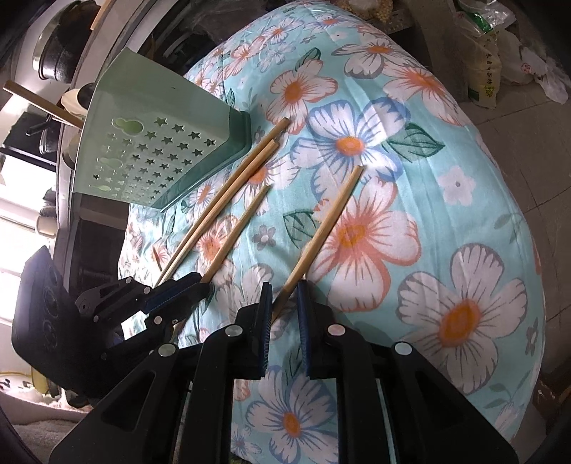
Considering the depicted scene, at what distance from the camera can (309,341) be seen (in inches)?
3.01

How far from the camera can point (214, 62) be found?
249 mm

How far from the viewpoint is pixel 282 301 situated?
0.399 ft

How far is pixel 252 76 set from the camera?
18.5 cm

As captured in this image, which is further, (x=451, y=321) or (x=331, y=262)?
(x=331, y=262)

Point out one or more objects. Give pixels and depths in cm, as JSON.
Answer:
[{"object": "holder", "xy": [156, 142], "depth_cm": 15.1}]

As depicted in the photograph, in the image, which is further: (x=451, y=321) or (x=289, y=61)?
(x=289, y=61)

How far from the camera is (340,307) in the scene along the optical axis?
10.2cm

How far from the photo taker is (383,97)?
0.100 meters

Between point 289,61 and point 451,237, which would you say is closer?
point 451,237

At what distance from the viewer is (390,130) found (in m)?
0.096

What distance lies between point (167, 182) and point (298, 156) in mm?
160

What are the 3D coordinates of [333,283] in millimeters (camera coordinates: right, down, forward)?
(25, 24, 107)

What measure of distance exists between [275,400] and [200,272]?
12.2 centimetres

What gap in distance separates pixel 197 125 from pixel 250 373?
6.56 inches

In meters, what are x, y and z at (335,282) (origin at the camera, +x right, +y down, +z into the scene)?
(0.026, 0.023, 0.106)

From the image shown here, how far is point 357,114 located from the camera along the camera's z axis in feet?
0.360

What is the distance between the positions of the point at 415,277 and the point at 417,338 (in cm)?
2.7
